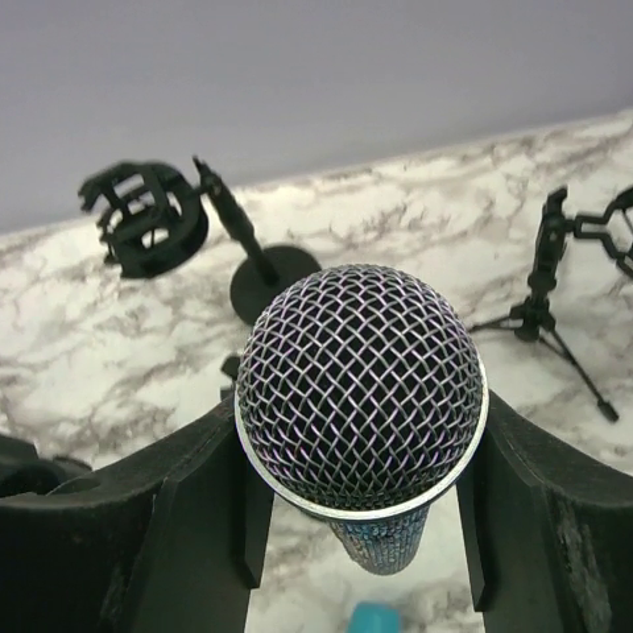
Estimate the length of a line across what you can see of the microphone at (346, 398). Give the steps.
Physical span ≈ 4.9 cm
Edge pixels: (248, 341), (465, 467)
Apparent span = sqrt((465 - 248)^2 + (467 - 341)^2) = 251 px
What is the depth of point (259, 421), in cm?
9.8
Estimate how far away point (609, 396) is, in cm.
49.5
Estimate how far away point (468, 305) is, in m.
0.56
